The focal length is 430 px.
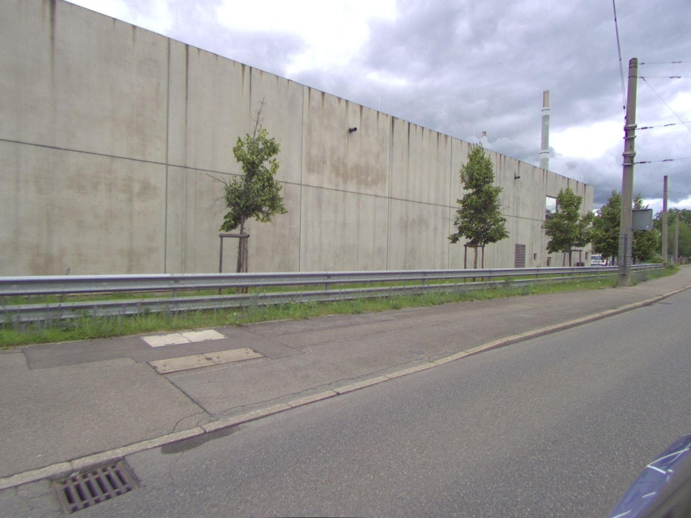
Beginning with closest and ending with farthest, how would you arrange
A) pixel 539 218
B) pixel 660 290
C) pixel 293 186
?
pixel 293 186 < pixel 660 290 < pixel 539 218

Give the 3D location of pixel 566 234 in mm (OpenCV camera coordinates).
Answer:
(12779, -1397, 25777)

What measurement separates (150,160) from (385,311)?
792cm

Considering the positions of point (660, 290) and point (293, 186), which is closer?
point (293, 186)

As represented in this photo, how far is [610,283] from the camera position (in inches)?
858

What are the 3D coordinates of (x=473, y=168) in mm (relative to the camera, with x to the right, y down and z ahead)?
(5238, -3600, 18005)

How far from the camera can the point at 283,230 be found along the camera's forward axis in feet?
51.2

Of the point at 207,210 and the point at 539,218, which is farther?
the point at 539,218

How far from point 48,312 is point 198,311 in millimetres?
2482

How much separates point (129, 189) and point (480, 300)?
1079 centimetres

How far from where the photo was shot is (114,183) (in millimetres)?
11434

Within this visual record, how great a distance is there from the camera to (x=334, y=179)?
1735 cm

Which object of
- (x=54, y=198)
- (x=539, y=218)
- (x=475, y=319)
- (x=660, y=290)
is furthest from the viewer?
(x=539, y=218)

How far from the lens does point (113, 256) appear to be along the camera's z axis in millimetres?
11500

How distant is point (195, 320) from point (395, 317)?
13.9 feet

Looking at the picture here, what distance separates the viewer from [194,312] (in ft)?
27.2

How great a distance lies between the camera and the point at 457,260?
945 inches

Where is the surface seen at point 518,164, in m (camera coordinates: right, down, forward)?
(11.29, -5.99, 28.95)

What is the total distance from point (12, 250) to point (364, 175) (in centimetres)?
1281

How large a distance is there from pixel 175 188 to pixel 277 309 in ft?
19.1

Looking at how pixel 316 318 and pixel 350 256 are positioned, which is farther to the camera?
pixel 350 256

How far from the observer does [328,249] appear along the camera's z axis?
17.2m

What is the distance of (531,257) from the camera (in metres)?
30.9
